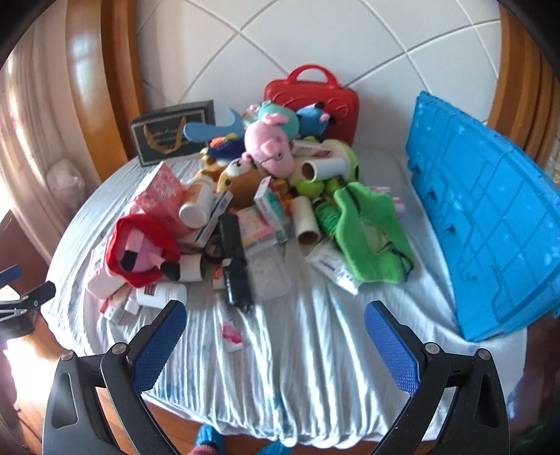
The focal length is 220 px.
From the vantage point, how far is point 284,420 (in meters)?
0.204

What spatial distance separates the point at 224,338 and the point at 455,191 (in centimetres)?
46.9

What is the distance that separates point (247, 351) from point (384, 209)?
0.366 meters

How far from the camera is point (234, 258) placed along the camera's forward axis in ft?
1.060

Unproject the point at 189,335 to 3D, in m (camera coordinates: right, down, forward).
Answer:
(-0.129, 0.148, 0.285)

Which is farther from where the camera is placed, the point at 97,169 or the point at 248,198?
the point at 97,169

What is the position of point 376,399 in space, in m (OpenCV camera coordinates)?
(0.141, 0.226, 0.214)

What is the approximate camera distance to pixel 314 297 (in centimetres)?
32.9

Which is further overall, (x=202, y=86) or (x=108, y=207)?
(x=202, y=86)

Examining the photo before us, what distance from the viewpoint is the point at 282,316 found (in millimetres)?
309

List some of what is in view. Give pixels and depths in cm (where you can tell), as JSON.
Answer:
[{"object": "green plush", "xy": [368, 235]}, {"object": "big blue crate", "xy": [490, 224]}, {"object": "black umbrella", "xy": [236, 261], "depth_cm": 32.2}, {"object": "red case", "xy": [315, 98], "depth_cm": 52.3}]

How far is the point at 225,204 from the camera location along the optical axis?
0.381 meters

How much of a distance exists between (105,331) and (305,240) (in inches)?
16.47

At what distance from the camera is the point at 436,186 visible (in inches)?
14.21

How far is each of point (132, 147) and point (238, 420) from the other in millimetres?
1091

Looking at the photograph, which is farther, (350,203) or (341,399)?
(350,203)

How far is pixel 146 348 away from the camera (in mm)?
66

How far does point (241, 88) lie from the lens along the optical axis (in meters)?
0.666
